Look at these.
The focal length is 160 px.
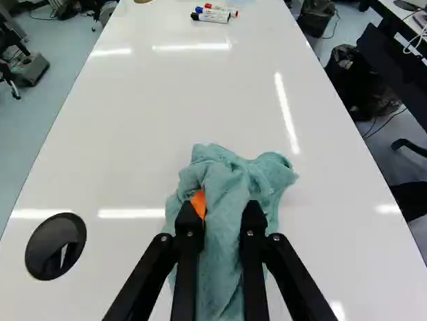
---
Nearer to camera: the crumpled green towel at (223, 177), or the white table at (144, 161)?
the crumpled green towel

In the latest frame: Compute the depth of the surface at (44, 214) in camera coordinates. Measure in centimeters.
25.0 cm

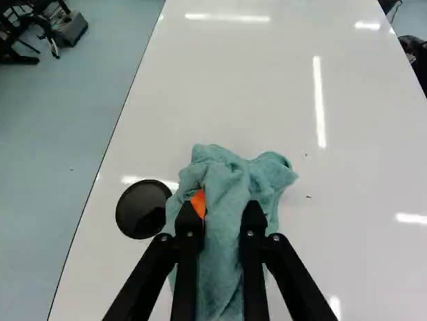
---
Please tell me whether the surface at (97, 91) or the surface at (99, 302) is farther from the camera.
the surface at (97, 91)

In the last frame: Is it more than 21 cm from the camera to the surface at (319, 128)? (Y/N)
Y

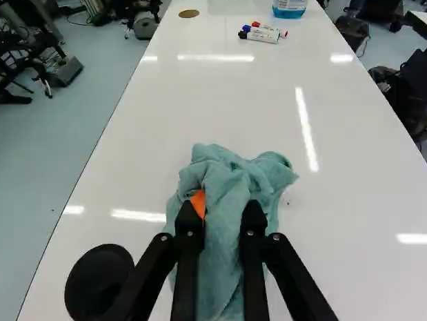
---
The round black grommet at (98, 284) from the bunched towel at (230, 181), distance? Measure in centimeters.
21.0 cm

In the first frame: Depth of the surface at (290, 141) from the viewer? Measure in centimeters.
29.9 cm

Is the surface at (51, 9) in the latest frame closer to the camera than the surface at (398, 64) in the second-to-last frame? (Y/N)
N

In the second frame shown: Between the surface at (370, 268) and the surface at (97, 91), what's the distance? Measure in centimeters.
186.5 cm

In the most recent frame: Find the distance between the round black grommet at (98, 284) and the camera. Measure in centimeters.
20.0 cm

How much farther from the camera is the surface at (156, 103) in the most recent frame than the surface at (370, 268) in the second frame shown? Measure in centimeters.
17.6 cm

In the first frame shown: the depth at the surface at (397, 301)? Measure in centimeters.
17.6 cm

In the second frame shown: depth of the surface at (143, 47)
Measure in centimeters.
161.9 cm

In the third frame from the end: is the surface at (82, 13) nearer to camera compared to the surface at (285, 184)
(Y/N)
N

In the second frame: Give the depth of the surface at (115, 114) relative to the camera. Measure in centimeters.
132.5 cm

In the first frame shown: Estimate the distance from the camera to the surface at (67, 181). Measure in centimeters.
27.6 cm

